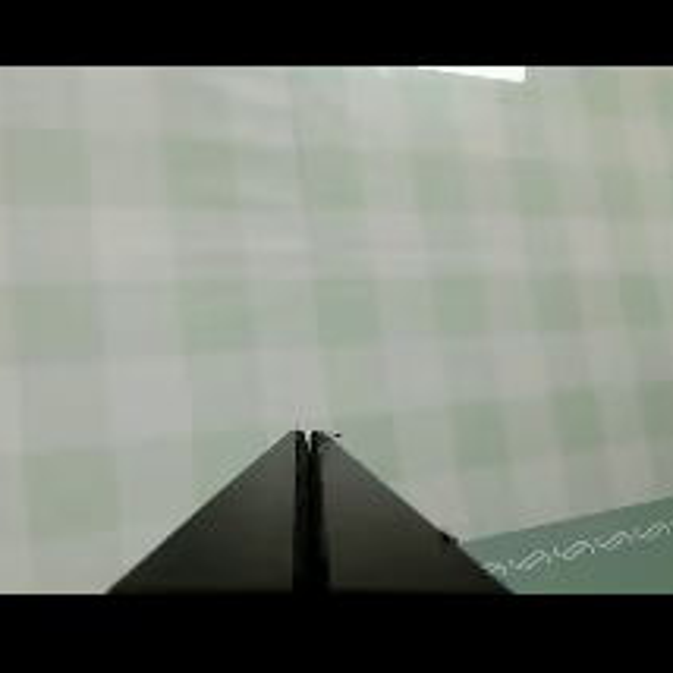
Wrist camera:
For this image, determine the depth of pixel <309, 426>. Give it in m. approx. 0.395 m
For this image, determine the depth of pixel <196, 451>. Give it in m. approx. 0.365 m
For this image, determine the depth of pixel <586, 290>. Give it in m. approx. 0.505 m
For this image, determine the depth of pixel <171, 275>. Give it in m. approx. 0.377 m
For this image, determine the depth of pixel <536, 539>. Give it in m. approx. 0.445 m
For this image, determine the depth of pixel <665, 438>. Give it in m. approx. 0.509 m
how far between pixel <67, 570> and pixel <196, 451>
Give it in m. approx. 0.078 m
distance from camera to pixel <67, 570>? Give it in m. approx. 0.328 m
